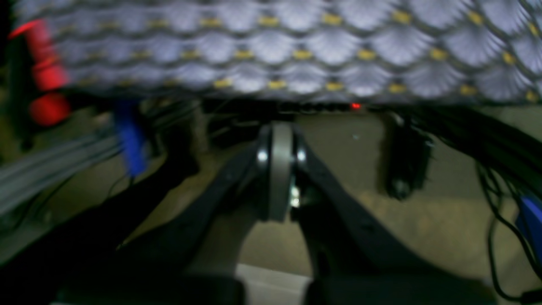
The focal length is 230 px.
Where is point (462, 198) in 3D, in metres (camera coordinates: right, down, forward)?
(0.789, 0.182, 0.961)

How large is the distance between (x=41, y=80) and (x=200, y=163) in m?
0.951

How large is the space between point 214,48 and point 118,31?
7.3 cm

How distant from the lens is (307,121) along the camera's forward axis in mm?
981

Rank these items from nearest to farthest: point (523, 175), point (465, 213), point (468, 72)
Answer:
point (468, 72)
point (523, 175)
point (465, 213)

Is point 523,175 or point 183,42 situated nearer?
point 183,42

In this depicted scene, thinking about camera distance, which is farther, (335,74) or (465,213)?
(465,213)

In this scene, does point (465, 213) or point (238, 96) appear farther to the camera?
point (465, 213)

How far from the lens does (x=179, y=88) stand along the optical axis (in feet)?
0.574

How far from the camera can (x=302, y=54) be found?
14.9cm

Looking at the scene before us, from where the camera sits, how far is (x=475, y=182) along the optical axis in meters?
0.928

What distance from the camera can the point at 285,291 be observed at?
1.208 meters

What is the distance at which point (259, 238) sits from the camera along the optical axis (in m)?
1.259

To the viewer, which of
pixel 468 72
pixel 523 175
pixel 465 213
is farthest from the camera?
pixel 465 213

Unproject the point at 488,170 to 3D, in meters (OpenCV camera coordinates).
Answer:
(0.377, 0.028, 0.402)

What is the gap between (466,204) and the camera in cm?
96.8

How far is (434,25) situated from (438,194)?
1.067 meters

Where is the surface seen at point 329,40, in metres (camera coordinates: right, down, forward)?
(0.034, -0.071, 0.142)

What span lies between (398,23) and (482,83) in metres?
0.061

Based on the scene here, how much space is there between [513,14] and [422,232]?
3.828 ft

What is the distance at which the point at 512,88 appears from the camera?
0.132m

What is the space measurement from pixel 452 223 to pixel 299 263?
755 mm

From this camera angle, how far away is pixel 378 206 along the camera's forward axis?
1.053 metres
